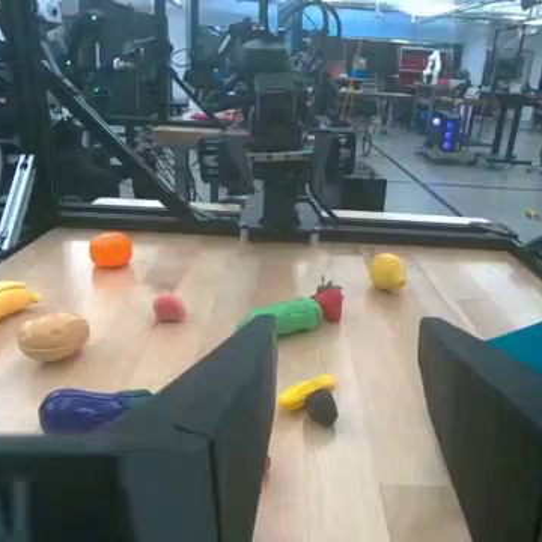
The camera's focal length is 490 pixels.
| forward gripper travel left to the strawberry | 38.8 centimeters |
